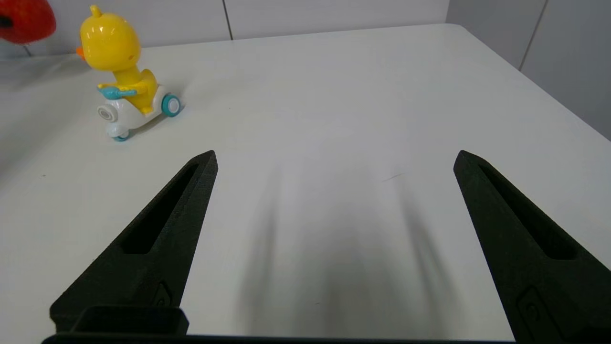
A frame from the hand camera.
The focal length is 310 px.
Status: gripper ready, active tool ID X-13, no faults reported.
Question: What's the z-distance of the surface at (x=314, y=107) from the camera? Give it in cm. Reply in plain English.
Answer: 35.2 centimetres.

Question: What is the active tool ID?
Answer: The active tool ID is X-13.

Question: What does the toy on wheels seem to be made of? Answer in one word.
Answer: Plastic

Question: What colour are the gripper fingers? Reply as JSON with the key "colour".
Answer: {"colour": "black"}

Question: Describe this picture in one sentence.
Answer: A yellow duck toy on wheels stands on a white table, with a red object at the top left corner and two black gripper fingers in the foreground.

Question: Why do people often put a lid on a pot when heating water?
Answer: A lid keeps the heat in, so the water boils faster.

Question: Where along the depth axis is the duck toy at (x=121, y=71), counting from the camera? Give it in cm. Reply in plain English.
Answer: I'd estimate 30.2 centimetres.

